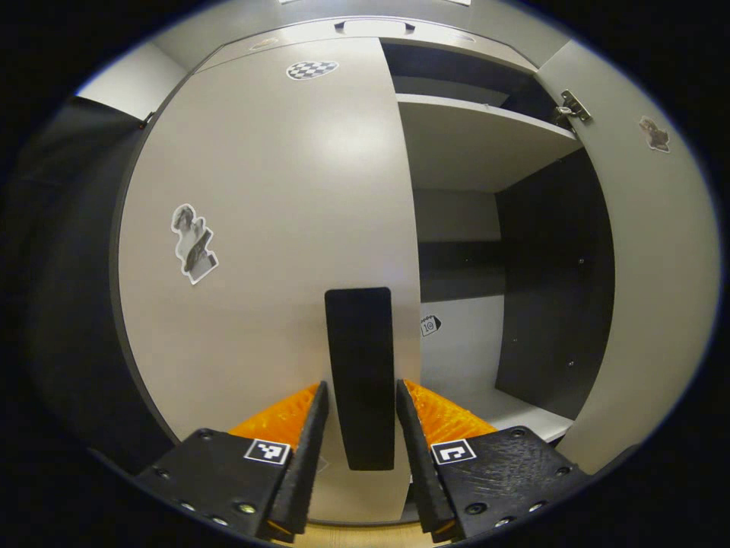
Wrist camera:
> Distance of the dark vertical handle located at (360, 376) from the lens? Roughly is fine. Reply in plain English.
The dark vertical handle located at (360, 376) sits about 0.13 metres away.
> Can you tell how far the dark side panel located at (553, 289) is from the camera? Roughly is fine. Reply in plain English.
It's 0.27 metres away.
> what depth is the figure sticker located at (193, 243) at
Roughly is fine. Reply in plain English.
About 0.15 metres.
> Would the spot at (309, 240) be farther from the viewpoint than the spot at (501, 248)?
No.
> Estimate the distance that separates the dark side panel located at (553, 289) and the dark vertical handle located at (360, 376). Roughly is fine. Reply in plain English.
Estimated: 0.31 metres.
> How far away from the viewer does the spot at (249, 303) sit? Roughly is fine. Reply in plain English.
I'd estimate 0.15 metres.
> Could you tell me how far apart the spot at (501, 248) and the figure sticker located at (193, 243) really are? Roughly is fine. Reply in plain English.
approx 0.49 metres
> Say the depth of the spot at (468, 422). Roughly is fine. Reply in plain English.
Approximately 0.08 metres.
